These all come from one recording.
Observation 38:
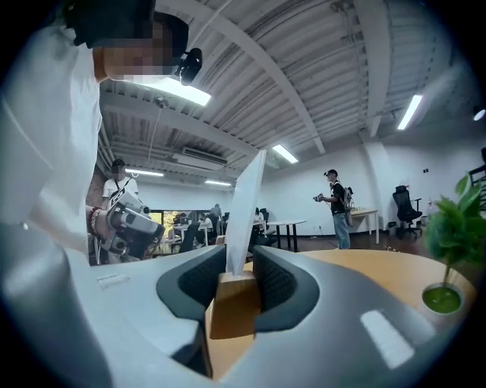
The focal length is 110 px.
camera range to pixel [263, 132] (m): 2.8
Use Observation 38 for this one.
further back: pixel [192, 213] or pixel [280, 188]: pixel [192, 213]
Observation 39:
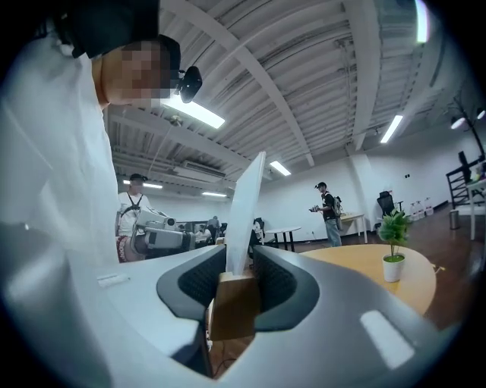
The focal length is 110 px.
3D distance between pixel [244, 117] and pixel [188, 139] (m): 1.2
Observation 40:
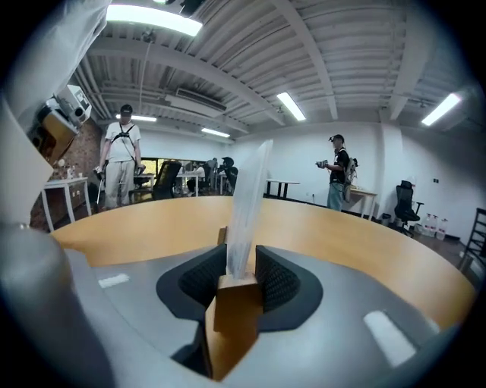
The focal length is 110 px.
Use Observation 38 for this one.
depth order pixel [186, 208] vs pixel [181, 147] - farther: pixel [186, 208]
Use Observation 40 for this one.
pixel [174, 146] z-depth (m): 4.4
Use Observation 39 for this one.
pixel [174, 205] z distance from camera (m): 4.7
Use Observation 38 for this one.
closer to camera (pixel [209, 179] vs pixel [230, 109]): pixel [230, 109]
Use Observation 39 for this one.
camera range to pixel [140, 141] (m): 2.0
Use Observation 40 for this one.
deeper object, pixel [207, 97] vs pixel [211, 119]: pixel [211, 119]
